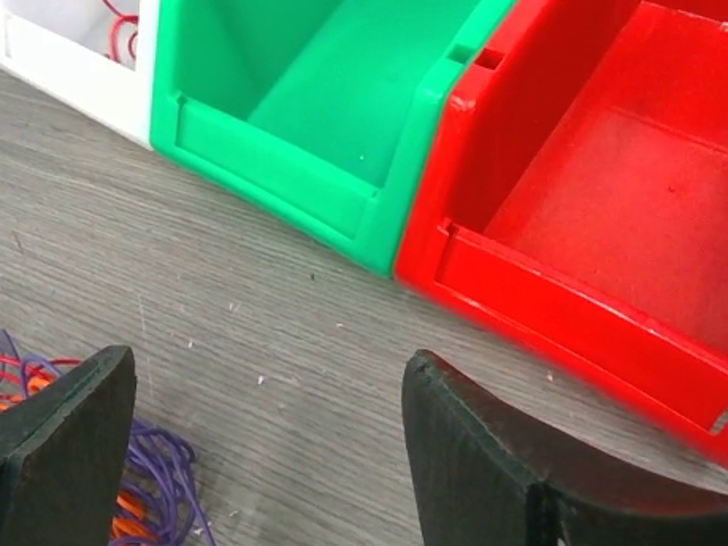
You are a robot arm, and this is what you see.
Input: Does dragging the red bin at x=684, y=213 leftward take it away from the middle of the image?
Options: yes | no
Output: no
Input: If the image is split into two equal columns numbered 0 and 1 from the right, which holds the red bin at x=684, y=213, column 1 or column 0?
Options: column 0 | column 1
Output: column 0
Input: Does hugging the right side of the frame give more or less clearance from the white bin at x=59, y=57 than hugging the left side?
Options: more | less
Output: more
